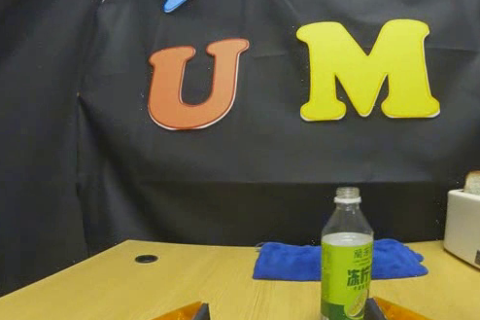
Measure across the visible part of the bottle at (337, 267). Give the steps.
Real size ≈ 5.4 cm
Edges: (320, 266), (370, 271)
Apparent size = √((370 − 320)² + (271 − 266)²) = 50 px
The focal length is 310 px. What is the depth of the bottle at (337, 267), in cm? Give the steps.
Distance = focal length × real size ÷ apparent size = 310 × 5.4 ÷ 50 = 33.5 cm
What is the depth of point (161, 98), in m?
0.760
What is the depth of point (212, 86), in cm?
75.1
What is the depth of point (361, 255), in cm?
30.6
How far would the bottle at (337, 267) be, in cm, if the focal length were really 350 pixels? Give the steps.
Distance = focal length × real size ÷ apparent size = 350 × 5.4 ÷ 50 = 37.8 cm
